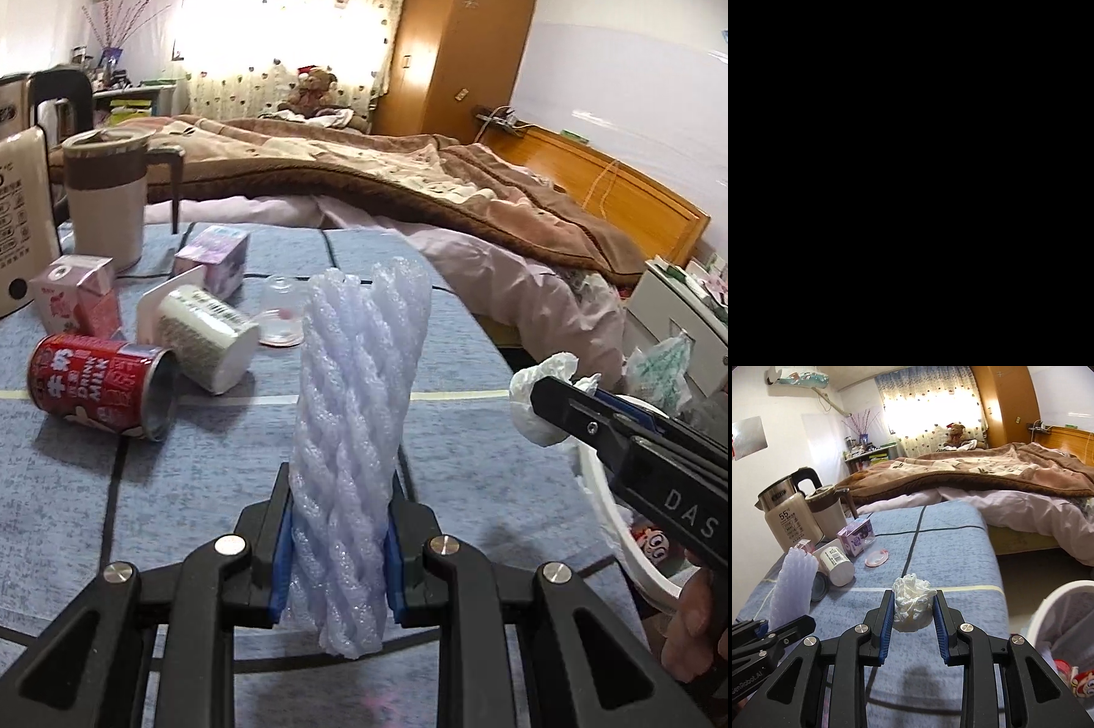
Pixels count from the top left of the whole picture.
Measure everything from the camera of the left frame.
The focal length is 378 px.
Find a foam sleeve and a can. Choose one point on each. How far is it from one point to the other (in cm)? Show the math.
Foam sleeve: pixel (355, 437), depth ≈ 9.0 cm
Can: pixel (102, 386), depth ≈ 16.3 cm
Offset in the image plane ≈ 12.2 cm
Depth offset = 16.3 − 9.0 = 7.3 cm
Distance = √(offset in the image plane² + depth offset²) = √(12.2² + 7.3²) = 14.2 cm
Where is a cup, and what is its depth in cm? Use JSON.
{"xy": [206, 343], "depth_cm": 19.9}
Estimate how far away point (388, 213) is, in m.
0.636
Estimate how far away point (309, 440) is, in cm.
9.4
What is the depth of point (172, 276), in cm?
32.0
